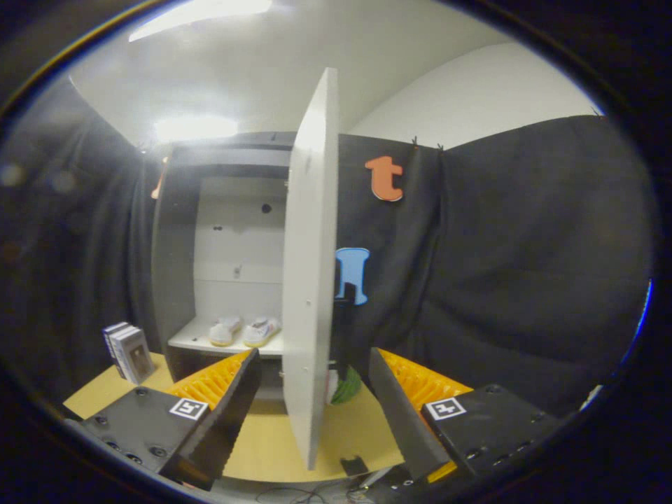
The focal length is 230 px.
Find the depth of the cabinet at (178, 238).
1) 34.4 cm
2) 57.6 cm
2) 57.6 cm
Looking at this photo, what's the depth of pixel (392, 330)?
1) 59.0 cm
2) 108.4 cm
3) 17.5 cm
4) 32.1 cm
2) 108.4 cm
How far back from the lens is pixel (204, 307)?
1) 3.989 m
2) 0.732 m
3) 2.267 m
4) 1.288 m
2) 0.732 m
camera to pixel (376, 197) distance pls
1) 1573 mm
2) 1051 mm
2) 1051 mm
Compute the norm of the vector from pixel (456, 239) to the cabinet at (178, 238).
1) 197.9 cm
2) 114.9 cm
2) 114.9 cm
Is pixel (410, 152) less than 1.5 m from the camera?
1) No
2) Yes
2) Yes
